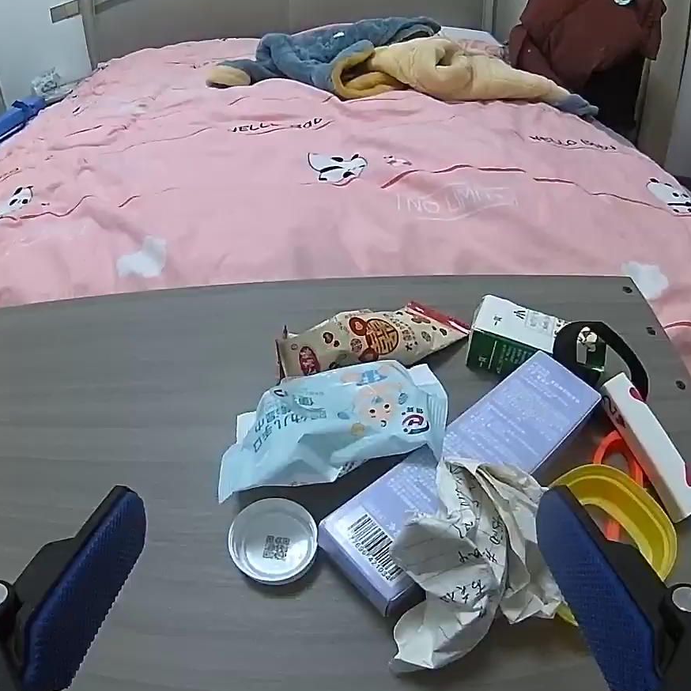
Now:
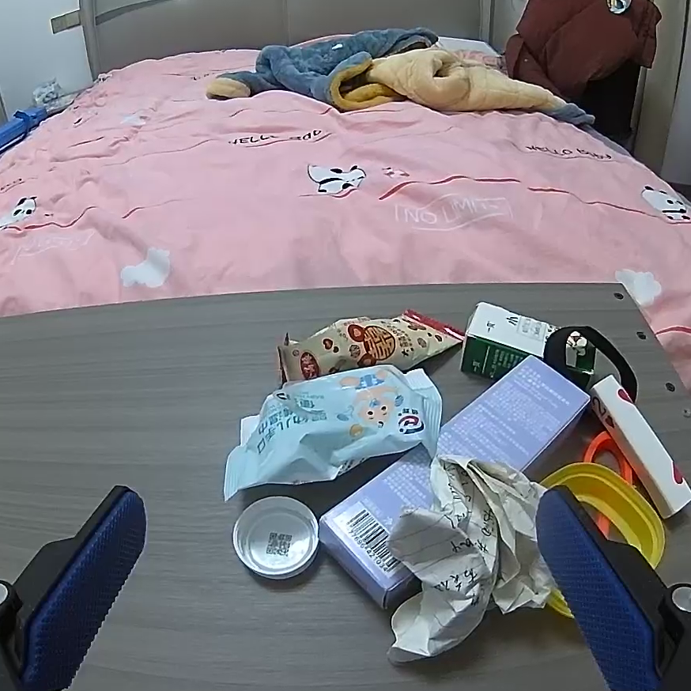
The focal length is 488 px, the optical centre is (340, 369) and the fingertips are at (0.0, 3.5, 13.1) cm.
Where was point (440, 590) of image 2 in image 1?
[446, 602]
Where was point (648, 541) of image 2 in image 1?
[660, 546]
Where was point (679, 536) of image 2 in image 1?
[690, 541]
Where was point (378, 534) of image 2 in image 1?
[380, 540]
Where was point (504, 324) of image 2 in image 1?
[511, 318]
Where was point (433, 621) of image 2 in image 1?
[437, 632]
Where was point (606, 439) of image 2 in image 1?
[616, 439]
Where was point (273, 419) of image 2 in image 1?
[270, 416]
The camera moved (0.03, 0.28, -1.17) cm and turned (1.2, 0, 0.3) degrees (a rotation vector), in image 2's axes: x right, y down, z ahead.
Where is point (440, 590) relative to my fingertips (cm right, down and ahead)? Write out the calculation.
Same point in image 1: (446, 602)
Lens distortion: too large to triangulate
Depth ≈ 16.5 cm
Right of the camera ≈ 3.7 cm
Down from the camera ≈ 8.2 cm
Offset = (right, down, depth) − fingertips = (3.7, 8.2, 16.5) − (0.0, 3.5, 13.1) = (3.7, 4.7, 3.4) cm
Between the fingers? no
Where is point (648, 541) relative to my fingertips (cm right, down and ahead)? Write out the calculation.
Same point in image 1: (660, 546)
Lens distortion: too large to triangulate
Depth ≈ 18.6 cm
Right of the camera ≈ 14.5 cm
Down from the camera ≈ 8.1 cm
Offset = (right, down, depth) − fingertips = (14.5, 8.1, 18.6) − (0.0, 3.5, 13.1) = (14.5, 4.6, 5.5) cm
Between the fingers? no
